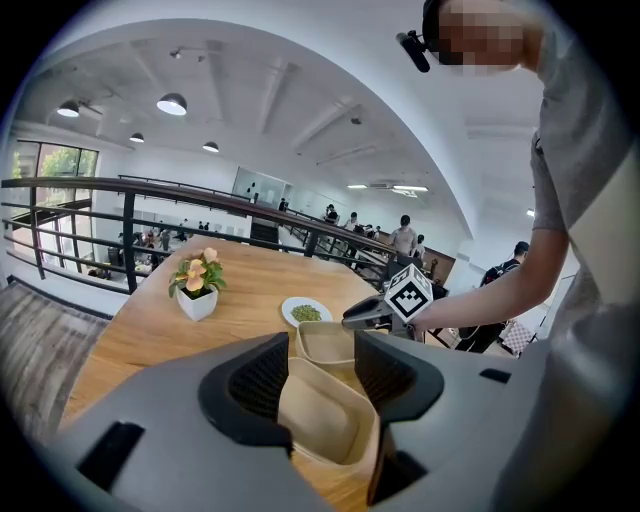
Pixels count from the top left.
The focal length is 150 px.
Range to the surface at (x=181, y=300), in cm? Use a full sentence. In this image, the depth of the surface at (x=181, y=300) is roughly 24.5 centimetres.
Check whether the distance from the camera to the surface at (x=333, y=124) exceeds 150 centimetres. Yes
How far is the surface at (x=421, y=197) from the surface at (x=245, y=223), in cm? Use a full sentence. In the real scene, the surface at (x=421, y=197) and the surface at (x=245, y=223) are separated by 587.0 centimetres, point to point.
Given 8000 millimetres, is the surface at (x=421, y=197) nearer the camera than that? Yes
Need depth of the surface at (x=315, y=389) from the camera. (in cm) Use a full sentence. In this image, the depth of the surface at (x=315, y=389) is roughly 21.6 centimetres.
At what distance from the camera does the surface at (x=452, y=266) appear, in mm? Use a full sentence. The surface at (x=452, y=266) appears at a camera distance of 3542 millimetres.
